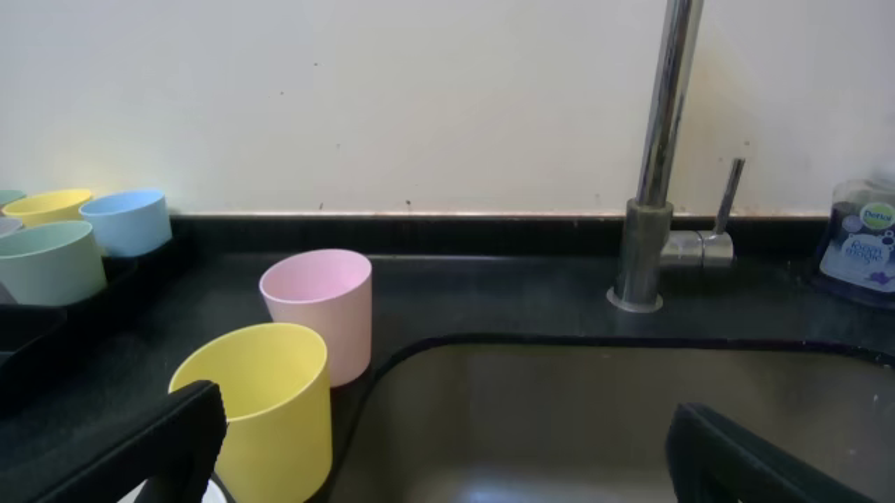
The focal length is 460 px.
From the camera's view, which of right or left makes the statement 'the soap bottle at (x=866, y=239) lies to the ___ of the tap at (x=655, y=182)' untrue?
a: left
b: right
a: left
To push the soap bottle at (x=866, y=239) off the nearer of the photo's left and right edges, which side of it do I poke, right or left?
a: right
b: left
b: left
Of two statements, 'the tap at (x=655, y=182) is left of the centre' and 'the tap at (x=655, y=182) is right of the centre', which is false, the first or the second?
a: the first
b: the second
a: the first
